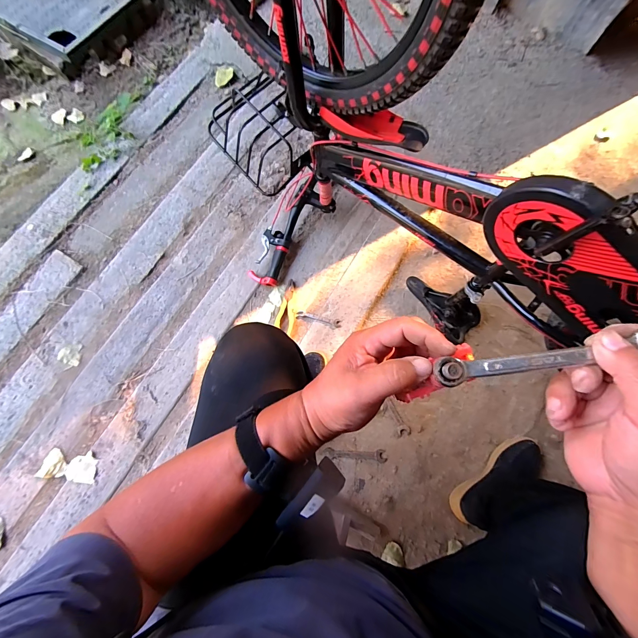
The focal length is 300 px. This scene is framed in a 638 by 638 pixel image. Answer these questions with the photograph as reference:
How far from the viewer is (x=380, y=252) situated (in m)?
0.90

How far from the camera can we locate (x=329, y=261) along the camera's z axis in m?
0.90

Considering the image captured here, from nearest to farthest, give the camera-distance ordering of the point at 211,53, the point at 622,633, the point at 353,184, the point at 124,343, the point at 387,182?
the point at 622,633 < the point at 387,182 < the point at 353,184 < the point at 124,343 < the point at 211,53

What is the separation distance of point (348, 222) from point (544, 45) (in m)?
0.99

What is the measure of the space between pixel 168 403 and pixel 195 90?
1020 millimetres

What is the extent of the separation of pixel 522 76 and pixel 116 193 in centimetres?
139.3

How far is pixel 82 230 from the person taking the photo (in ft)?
3.01

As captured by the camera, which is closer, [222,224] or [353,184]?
[353,184]

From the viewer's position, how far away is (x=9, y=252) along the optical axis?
0.89 meters

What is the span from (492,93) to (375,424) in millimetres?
1141

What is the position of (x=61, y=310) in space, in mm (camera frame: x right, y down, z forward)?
(-718, -23, 849)

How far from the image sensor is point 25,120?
1.07 meters

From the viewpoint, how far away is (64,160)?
100.2 cm

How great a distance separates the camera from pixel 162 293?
87.0 cm

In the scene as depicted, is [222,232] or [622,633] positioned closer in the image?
[622,633]

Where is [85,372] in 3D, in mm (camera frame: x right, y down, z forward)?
(-624, 143, 815)

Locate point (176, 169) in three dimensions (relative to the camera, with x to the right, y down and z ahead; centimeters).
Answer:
(-45.0, -47.3, 96.3)

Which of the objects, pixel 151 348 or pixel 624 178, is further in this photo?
pixel 624 178

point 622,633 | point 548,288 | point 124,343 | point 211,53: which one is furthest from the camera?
point 211,53

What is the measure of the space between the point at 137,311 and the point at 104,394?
23.3 centimetres

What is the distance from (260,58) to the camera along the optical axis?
0.54 metres

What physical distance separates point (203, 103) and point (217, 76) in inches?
4.35

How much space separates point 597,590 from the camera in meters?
0.21
